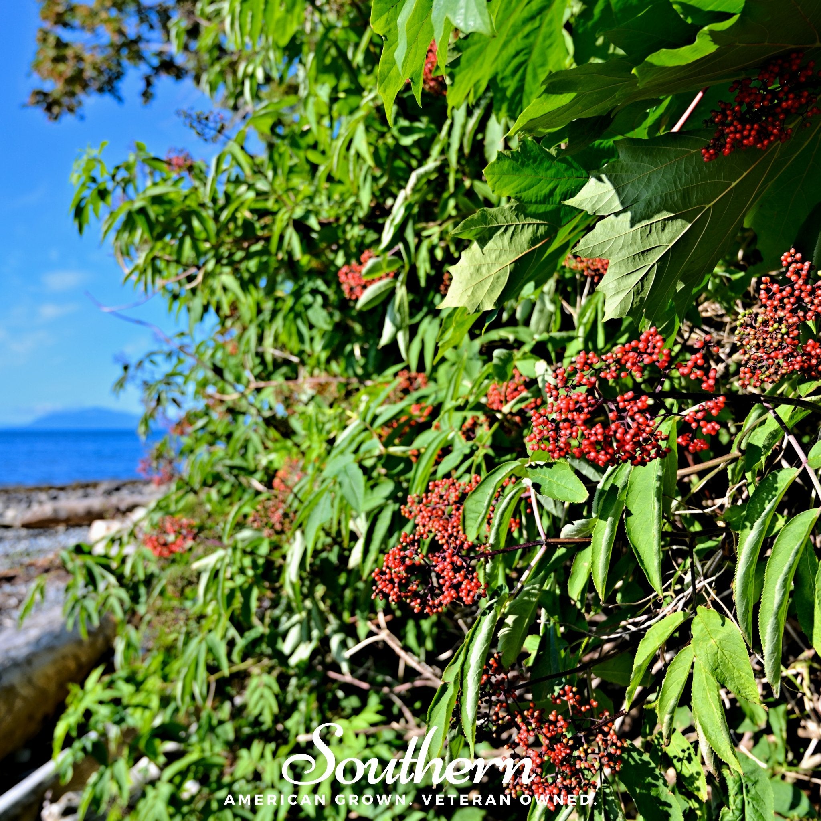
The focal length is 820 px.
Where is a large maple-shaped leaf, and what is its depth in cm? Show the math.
Pixel: (516, 227)
Opposite edges: (466, 308), (558, 158)
Size in the image = sqrt((558 - 466)**2 + (308 - 158)**2) = 176 px
True size ~ 10.4 cm
Depth = focal length * true size / size in the image = 820 * 10.4 / 176 = 48.5 cm
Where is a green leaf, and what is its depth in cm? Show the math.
Pixel: (755, 540)
Opposite edges: (748, 644), (774, 471)
Size in the image = sqrt((774 - 748)**2 + (644 - 471)**2) = 175 px
True size ~ 9.5 cm
Depth = focal length * true size / size in the image = 820 * 9.5 / 175 = 44.5 cm
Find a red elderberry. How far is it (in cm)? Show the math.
Pixel: (549, 737)
Opposite edges: (482, 680), (597, 777)
Size in the image = sqrt((597 - 482)**2 + (777 - 680)**2) = 150 px
True size ~ 9.5 cm
Depth = focal length * true size / size in the image = 820 * 9.5 / 150 = 51.9 cm
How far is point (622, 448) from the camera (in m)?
0.455
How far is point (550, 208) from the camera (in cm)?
48.8
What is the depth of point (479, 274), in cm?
49.4
